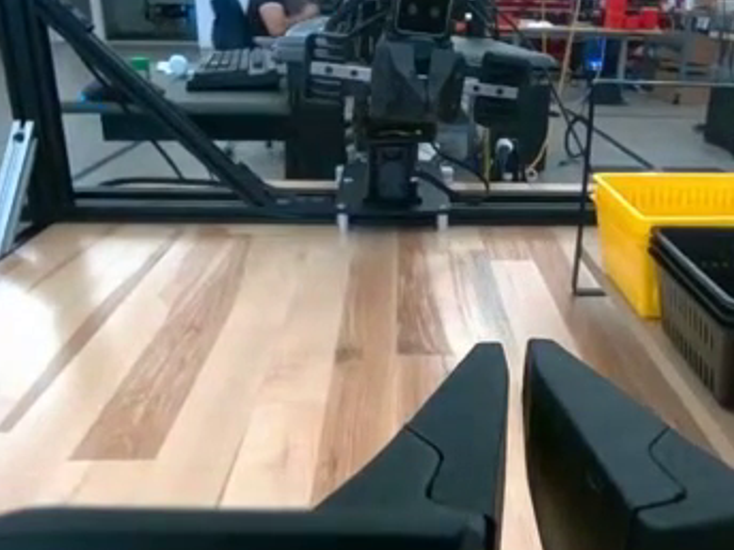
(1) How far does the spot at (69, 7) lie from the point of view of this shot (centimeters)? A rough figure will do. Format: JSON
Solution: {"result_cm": 75}
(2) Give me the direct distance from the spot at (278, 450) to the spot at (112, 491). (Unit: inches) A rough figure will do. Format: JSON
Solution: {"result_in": 4}
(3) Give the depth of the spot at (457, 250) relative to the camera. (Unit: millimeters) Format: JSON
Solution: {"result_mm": 704}
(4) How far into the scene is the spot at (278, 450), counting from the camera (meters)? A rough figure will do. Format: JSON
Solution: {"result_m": 0.42}
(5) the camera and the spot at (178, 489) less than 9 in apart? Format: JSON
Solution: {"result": false}
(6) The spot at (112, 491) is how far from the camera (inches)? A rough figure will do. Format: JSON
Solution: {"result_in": 15}
